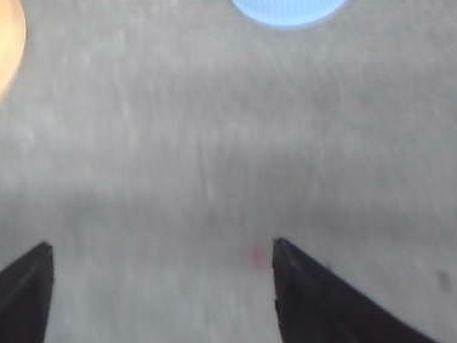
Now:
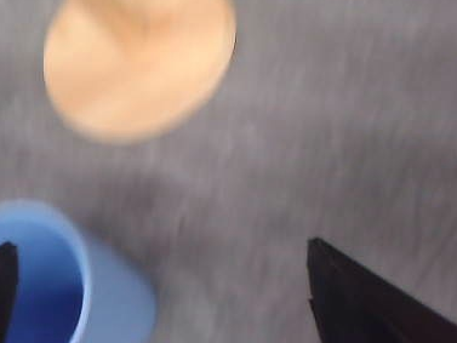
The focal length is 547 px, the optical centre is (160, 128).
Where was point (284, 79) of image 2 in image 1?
[74, 63]
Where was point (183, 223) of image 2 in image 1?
out of view
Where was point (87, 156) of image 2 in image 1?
out of view
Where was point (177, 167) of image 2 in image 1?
out of view
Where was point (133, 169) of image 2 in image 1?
out of view
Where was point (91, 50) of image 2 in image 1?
out of view
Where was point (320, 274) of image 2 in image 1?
on the gripper
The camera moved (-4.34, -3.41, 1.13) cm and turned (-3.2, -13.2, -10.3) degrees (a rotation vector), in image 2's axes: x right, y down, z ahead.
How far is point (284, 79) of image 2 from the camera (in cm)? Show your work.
Same point in image 1: (74, 63)
Lens distortion: small
Corrected for the turn = (74, 63) rotated by (3.2, 13.2, 10.3) degrees = (216, 29)
Parallax in x = 216 - 284 = -68 px
Pixels from centre = 216 - 160 = 56 px
Depth = (focal length · move right - pixels from centre · move ahead) / parallax = (547 · (-4.34) - 56 · 1.13) / (-68) = (-2373.98 - 63.28) / (-68) = -2437.26 / (-68) = 35.8 cm
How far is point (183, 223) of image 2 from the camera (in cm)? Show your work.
Same point in image 1: out of view, so can't triangulate
Estimated depth ≈ 34.3 cm
